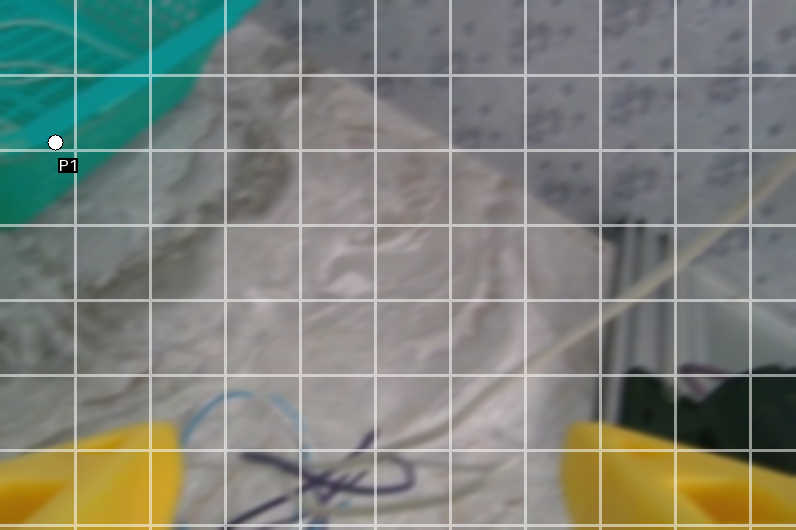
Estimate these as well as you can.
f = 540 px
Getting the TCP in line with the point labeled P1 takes 14.3 cm to the left and 1.1 cm up.
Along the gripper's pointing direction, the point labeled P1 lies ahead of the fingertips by 17.0 cm.
